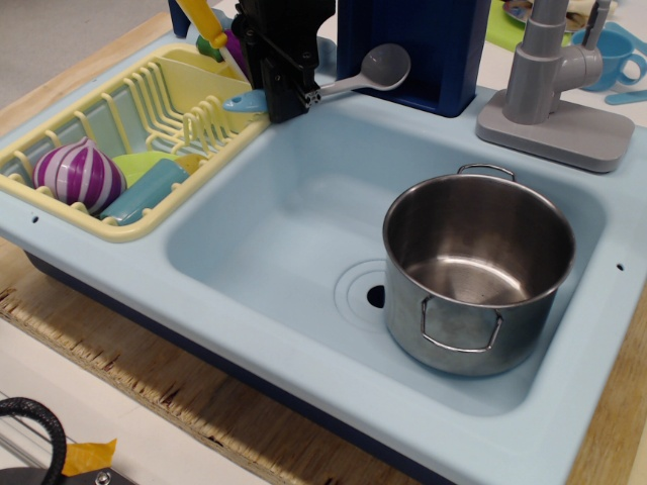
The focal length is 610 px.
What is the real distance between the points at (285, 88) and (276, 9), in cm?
4.5
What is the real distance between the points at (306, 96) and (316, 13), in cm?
5.0
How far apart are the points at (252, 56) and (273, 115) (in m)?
0.041
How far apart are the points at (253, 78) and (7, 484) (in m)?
0.265
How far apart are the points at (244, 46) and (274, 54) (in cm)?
2.8
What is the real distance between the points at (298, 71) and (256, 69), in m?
0.054
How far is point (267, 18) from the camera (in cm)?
33.6
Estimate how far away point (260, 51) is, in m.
0.384
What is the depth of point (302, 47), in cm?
33.3
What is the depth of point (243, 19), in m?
0.374
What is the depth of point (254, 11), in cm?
34.2
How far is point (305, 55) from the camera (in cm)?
32.9
